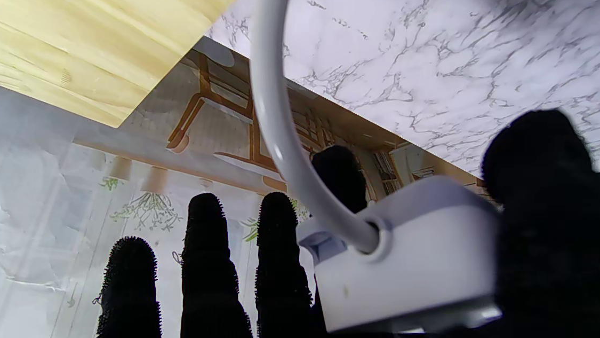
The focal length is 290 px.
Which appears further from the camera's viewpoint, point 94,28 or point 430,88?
point 430,88

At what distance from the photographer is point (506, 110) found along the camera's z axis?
49.2 centimetres

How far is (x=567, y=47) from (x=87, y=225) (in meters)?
0.677

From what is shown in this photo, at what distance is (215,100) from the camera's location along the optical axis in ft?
2.085

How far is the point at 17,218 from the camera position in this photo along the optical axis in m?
0.375

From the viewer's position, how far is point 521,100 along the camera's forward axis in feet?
1.519

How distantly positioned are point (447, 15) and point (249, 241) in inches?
18.12

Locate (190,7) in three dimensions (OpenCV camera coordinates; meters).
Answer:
(-0.052, -0.076, 0.136)

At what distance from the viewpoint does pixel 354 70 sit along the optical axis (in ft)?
1.461

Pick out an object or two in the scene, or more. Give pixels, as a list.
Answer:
- strip (409, 269)
- white cable (276, 114)

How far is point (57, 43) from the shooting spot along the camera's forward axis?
17.3cm

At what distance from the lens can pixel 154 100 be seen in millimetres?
548

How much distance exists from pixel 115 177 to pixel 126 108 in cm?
26.8

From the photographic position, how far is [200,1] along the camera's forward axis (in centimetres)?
13.2

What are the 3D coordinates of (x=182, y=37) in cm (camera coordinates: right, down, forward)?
(-6.4, -7.1, 15.7)

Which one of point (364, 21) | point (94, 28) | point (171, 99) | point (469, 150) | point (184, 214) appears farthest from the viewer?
point (469, 150)

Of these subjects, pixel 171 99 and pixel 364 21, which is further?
pixel 171 99

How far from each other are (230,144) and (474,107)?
453 millimetres
